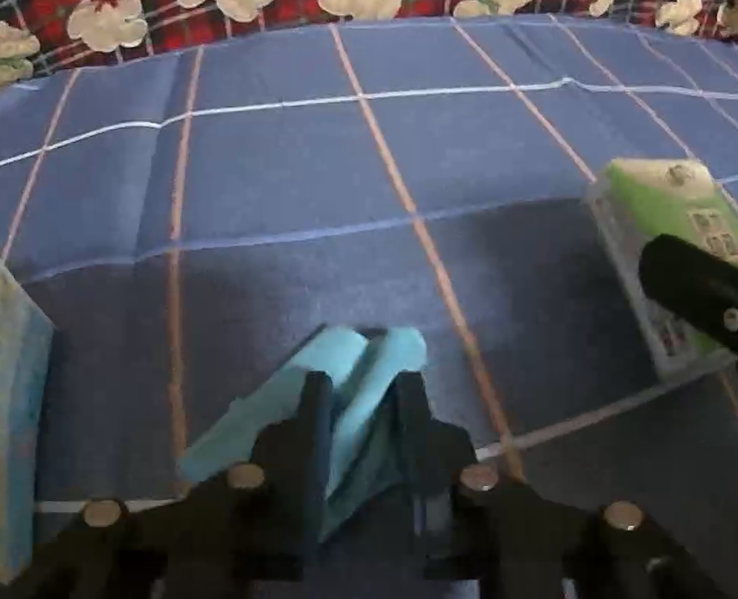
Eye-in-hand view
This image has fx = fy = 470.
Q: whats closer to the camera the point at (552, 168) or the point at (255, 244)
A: The closer one is the point at (255, 244).
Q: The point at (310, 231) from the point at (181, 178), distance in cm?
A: 6.7 cm or so.
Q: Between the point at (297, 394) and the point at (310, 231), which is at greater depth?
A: The point at (310, 231) is further away.
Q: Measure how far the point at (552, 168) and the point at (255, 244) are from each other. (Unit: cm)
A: It's about 13.5 cm.
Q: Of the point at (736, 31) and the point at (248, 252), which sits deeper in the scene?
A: The point at (736, 31), it's more distant.
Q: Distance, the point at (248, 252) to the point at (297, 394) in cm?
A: Just about 6.3 cm.
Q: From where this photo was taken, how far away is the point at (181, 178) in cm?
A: The depth is 18.6 cm.
